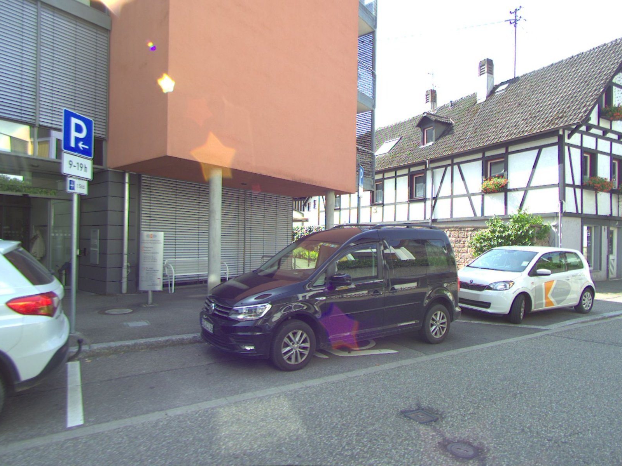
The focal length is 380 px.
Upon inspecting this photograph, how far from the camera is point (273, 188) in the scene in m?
12.7

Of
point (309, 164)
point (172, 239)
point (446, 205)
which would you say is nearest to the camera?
point (172, 239)

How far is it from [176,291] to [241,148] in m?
3.85

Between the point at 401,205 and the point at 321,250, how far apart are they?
14.4m

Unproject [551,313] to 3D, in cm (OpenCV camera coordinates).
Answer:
(522, 169, 861)

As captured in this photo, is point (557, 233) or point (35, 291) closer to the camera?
point (35, 291)

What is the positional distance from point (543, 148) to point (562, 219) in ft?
8.44

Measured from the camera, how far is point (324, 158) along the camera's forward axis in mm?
11877

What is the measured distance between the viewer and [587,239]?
1544 cm

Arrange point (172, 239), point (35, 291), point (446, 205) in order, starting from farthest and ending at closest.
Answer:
point (446, 205) → point (172, 239) → point (35, 291)

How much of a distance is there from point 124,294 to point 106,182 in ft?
8.64

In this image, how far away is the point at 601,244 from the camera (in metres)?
15.6

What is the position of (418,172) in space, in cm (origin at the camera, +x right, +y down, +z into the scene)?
(538, -296, 1967)

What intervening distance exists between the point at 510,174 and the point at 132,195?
45.1 feet

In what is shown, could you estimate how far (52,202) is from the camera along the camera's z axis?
11356mm

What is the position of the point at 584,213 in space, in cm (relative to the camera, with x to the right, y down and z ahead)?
(1013, -72, 1480)

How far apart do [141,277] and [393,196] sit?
1549 centimetres

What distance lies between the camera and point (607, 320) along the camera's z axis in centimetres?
826

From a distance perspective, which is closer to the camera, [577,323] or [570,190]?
[577,323]

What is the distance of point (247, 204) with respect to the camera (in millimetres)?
12862

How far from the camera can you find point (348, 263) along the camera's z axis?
7295mm

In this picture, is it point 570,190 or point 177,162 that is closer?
point 177,162

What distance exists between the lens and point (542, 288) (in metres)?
8.26
